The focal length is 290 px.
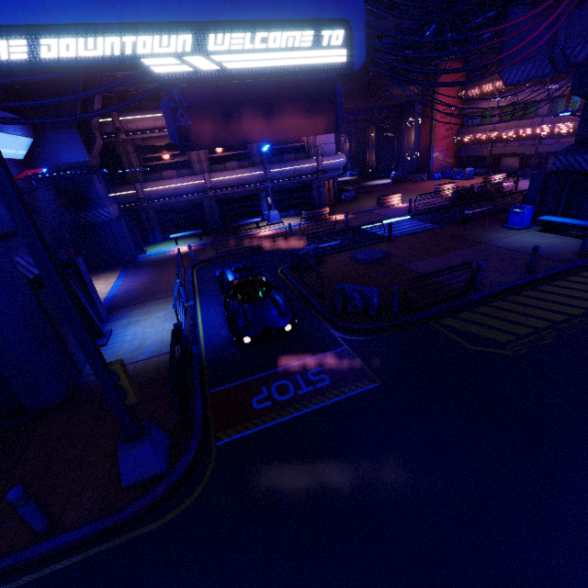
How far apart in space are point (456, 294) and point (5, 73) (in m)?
12.1

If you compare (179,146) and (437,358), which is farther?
(437,358)

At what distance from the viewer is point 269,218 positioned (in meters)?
25.8

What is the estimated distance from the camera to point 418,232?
18.1 metres

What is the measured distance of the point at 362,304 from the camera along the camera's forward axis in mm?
10188

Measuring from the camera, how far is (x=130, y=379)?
214 inches

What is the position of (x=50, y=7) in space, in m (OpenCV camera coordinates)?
(-2.69, -3.16, 3.25)

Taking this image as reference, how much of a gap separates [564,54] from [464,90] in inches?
997

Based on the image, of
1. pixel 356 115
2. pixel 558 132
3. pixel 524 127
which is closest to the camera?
pixel 558 132

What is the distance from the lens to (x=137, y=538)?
503 cm

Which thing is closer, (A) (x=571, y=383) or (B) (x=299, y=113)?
(B) (x=299, y=113)

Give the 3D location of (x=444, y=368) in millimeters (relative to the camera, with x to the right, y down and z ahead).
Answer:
(3950, 1969, 7730)

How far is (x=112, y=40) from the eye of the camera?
3541mm

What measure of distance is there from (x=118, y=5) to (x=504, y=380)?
9717 millimetres

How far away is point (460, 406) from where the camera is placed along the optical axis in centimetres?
662

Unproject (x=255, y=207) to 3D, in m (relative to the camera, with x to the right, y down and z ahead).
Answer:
(-3.46, -7.88, 26.67)

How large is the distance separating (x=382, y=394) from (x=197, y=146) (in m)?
6.52

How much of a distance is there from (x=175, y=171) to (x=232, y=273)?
16.6 m

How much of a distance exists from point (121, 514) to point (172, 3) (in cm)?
779

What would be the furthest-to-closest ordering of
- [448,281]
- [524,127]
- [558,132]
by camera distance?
[524,127], [558,132], [448,281]

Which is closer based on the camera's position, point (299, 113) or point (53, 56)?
point (53, 56)

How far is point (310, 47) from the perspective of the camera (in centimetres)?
423

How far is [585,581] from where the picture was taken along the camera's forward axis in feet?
12.8
